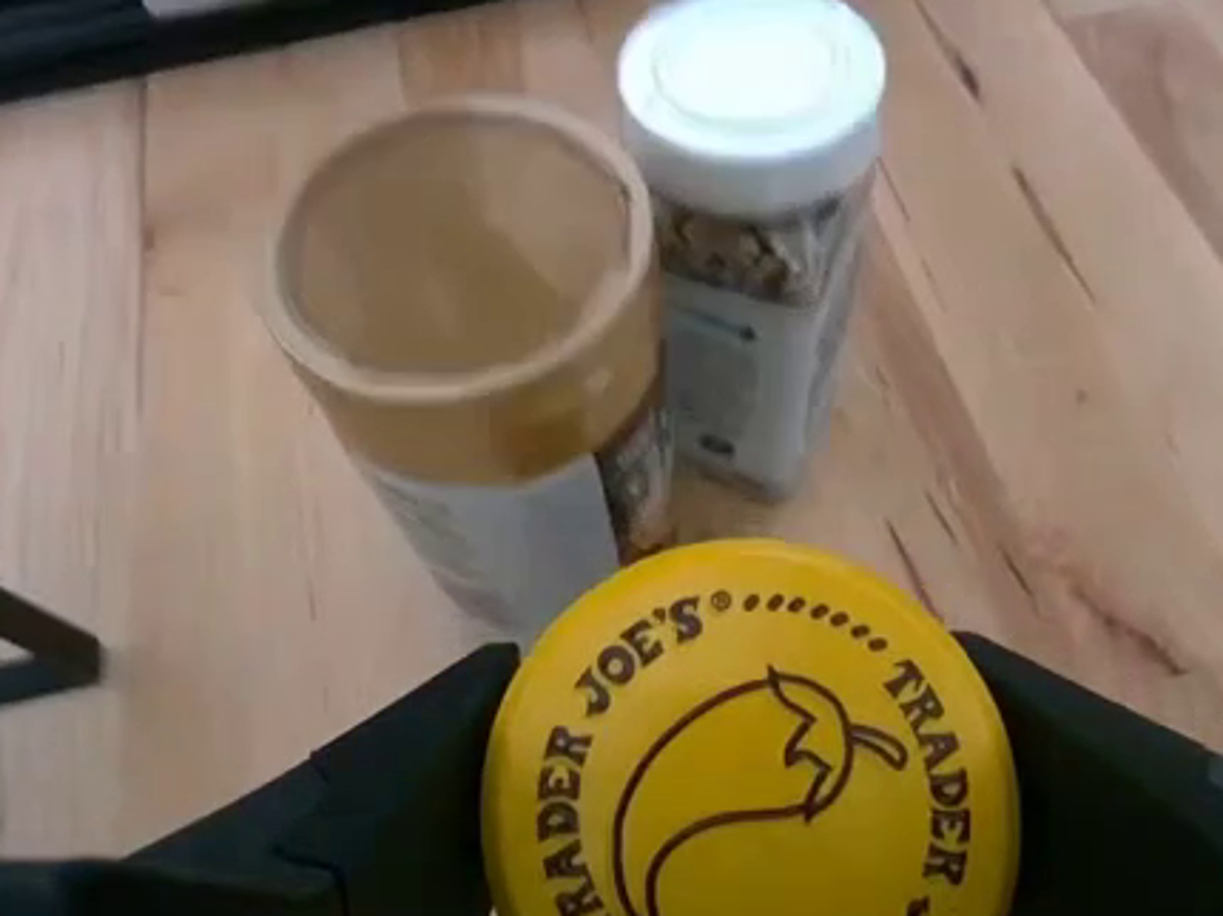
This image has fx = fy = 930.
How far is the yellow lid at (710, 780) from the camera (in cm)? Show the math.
True span ≈ 4.5 cm
Opposite edges: (484, 780), (1013, 780)
Span in the image = 1013 - 484 = 529 px
Depth = focal length * true span / span in the image = 930 * 4.5 / 529 = 7.9 cm
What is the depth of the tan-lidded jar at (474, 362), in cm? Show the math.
True span ≈ 5.3 cm
Opposite edges: (350, 449), (649, 242)
Span in the image = sqrt((649 - 350)^2 + (449 - 242)^2) = 364 px
Depth = focal length * true span / span in the image = 930 * 5.3 / 364 = 13.5 cm
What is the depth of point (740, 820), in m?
0.075
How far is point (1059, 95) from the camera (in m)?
0.297
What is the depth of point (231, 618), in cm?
22.9
